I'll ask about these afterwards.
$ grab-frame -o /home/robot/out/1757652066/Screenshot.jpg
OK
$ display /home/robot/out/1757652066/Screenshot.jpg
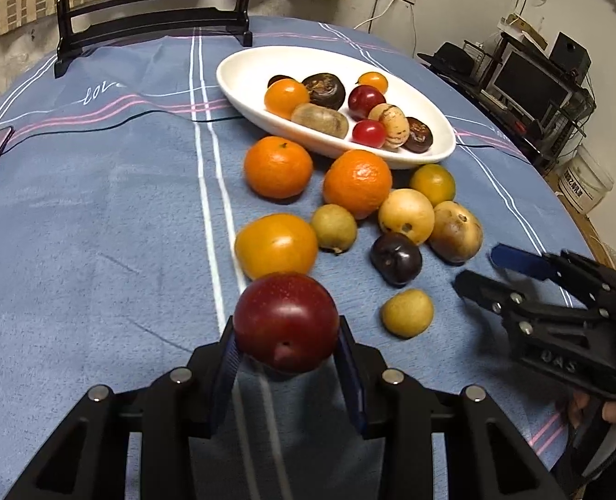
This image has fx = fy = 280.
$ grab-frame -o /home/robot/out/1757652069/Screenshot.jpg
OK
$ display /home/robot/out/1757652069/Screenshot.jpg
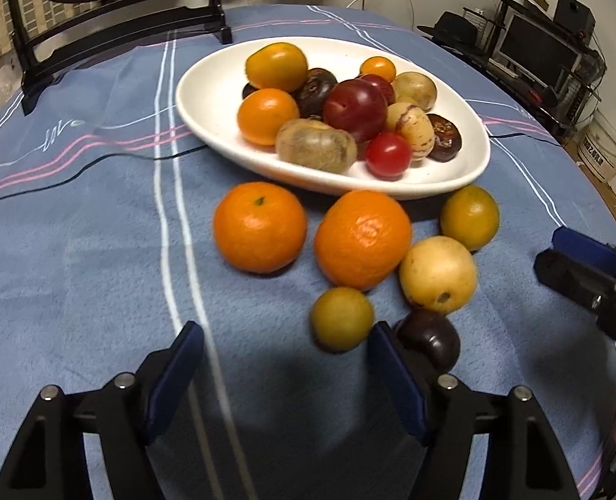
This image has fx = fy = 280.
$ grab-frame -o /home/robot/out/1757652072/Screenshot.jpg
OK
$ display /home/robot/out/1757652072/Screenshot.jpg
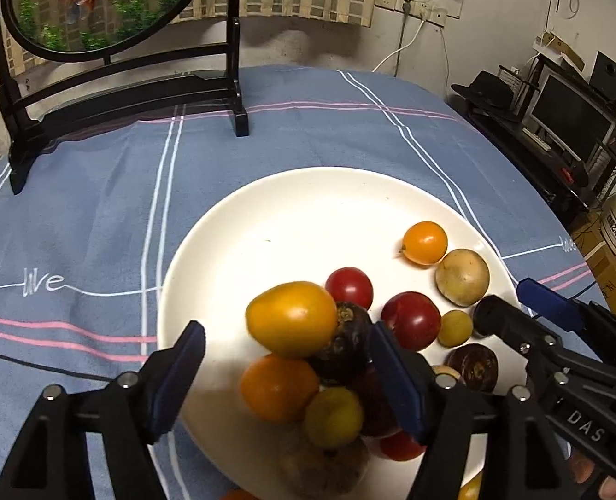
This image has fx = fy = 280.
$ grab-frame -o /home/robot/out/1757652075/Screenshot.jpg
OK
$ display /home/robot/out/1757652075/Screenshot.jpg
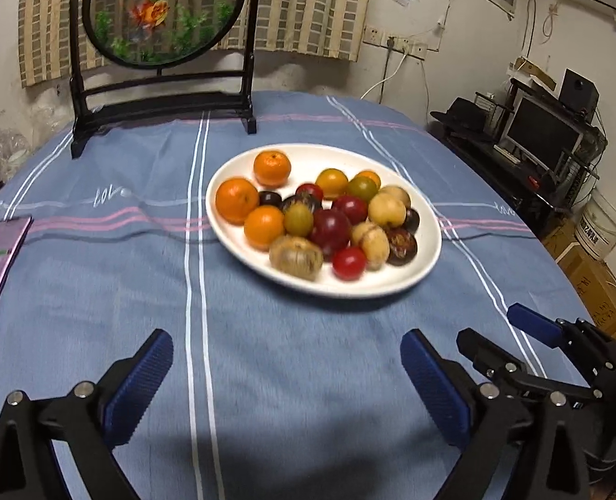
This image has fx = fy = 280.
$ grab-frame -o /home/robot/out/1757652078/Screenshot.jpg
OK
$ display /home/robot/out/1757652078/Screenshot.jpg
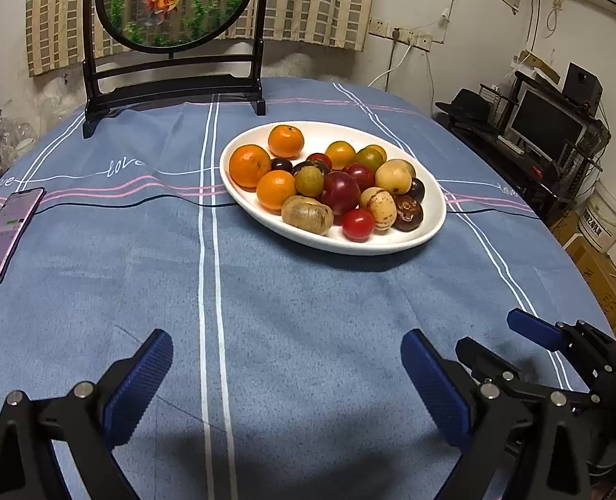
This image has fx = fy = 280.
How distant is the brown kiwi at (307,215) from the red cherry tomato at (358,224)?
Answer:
5.2 centimeters.
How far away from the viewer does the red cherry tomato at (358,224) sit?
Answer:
24.7 centimeters.
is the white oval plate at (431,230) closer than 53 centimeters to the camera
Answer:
Yep.
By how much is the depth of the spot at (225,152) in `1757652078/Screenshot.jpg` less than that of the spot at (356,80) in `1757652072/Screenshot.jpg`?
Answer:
17.4 centimeters.
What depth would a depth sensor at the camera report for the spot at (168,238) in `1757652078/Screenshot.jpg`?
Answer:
23.2 centimeters.
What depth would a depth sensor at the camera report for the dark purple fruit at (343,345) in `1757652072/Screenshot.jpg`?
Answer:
13.8 centimeters.
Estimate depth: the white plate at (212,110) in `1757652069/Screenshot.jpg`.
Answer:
19.0 centimeters.
